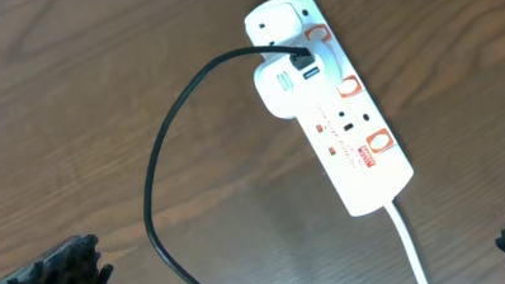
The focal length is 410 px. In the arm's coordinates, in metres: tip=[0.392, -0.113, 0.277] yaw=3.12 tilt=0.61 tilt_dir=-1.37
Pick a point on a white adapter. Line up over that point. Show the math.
White adapter: pixel (289, 84)
Going straight down, the gripper lands at: (335, 197)
Gap right in the picture ≈ -0.033 m
Gap up in the picture ≈ 0.092 m
Picture right, in the arm's axes = (cos(yaw), sin(yaw)) = (cos(3.12), sin(3.12)) = (-1.000, 0.022)
Picture up, in the arm's axes = (-sin(yaw), cos(yaw)) = (-0.022, -1.000)
Move = gap right * picture right + gap up * picture up = -0.033 * (-1.000, 0.022) + 0.092 * (-0.022, -1.000) = (0.031, -0.093) m
Goal = tip + move = (0.392, -0.113) + (0.031, -0.093) = (0.423, -0.206) m
Distance to move = sqrt(0.031^2 + (-0.093)^2) = 0.098 m
Lined up before moving (within 0.02 m)? 0.098 >= 0.02, so no
